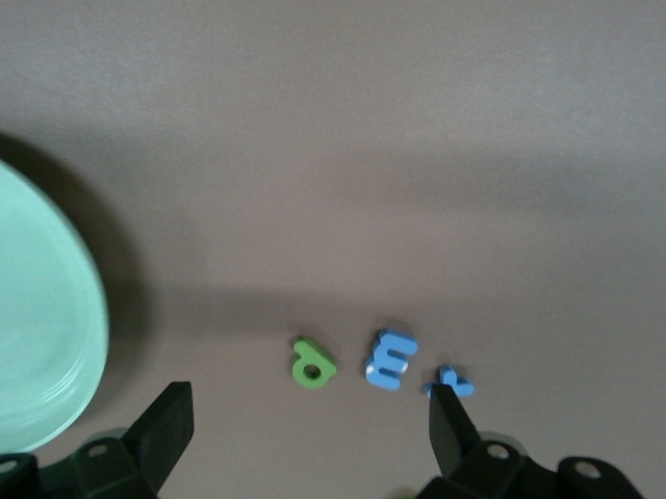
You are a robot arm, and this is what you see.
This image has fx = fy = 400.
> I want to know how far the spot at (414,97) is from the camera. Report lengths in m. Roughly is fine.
about 0.21 m
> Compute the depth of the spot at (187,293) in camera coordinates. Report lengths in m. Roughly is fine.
about 0.24 m
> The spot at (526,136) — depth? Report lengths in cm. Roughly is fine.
about 22 cm
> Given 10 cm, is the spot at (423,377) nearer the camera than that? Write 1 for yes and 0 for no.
0
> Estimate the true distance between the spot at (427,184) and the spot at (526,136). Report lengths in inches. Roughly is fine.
about 2 in
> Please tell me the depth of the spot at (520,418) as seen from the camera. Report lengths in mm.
about 273 mm
